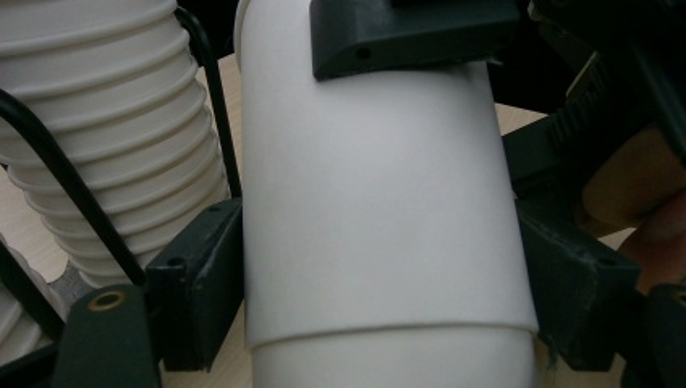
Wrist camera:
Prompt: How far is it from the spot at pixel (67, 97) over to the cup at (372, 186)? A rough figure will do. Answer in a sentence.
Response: My estimate is 4 inches.

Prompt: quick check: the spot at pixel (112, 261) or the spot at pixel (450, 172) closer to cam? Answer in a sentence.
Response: That's the spot at pixel (450, 172).

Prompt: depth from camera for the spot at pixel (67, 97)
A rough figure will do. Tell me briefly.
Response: 5 inches, roughly.

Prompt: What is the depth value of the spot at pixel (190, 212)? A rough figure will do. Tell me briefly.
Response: Around 7 inches.

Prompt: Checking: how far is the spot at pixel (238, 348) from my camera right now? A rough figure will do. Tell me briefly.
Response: Close to 7 inches.

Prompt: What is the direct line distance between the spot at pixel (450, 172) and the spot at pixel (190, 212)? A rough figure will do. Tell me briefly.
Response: Straight line: 5 inches.

